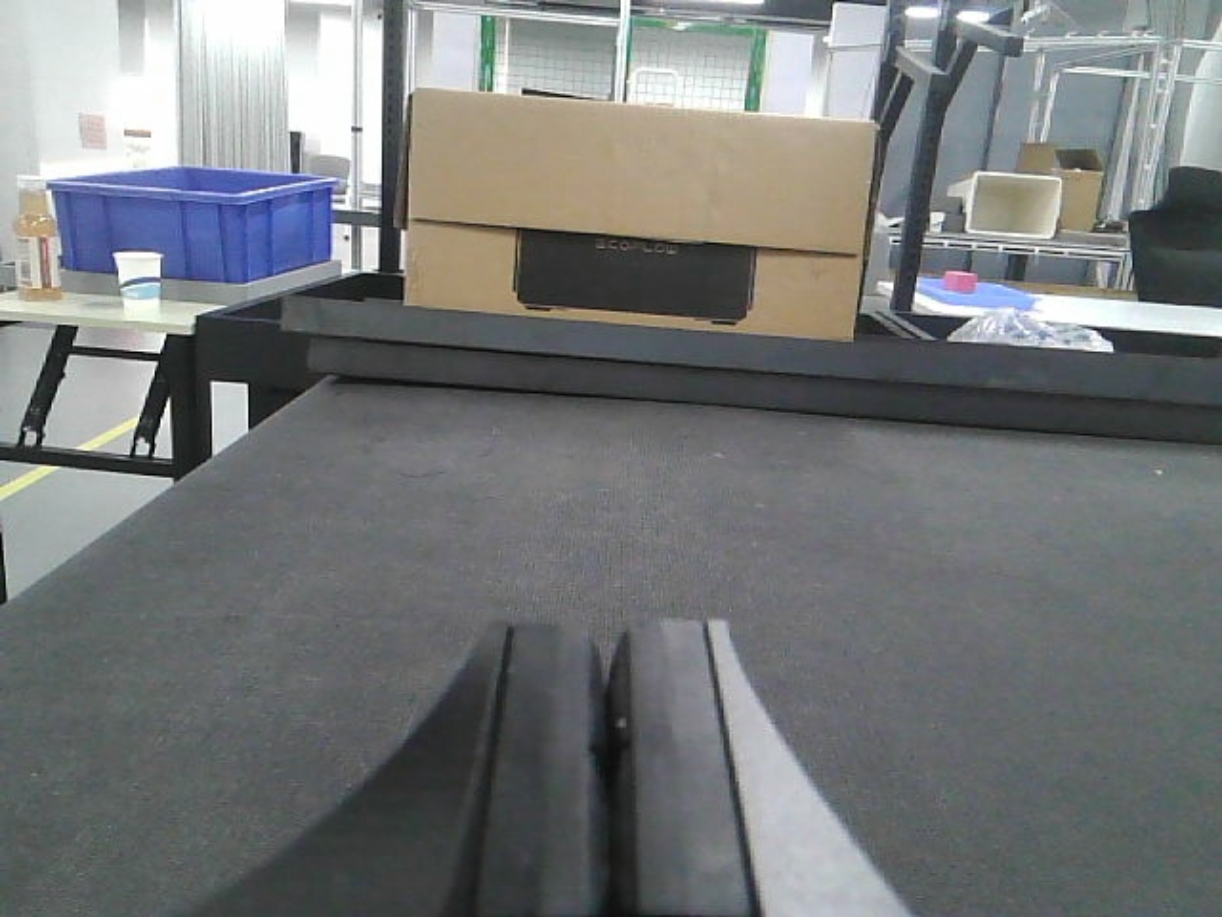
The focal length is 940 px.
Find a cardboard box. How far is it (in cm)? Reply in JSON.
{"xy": [640, 213], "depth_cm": 93.1}
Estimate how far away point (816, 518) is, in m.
0.673
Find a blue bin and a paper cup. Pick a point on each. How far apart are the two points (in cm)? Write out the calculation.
Blue bin: at (193, 218), depth ~ 146.0 cm
Paper cup: at (140, 281), depth ~ 141.2 cm
Difference across the image ~ 11.9 cm
Depth difference = 146.0 - 141.2 = 4.8 cm
Distance = sqrt(difference across the image**2 + depth difference**2) = sqrt(11.9**2 + 4.8**2) = 12.8 cm
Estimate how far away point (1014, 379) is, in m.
0.933
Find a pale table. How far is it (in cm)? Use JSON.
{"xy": [77, 304], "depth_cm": 142.1}
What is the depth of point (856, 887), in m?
0.075
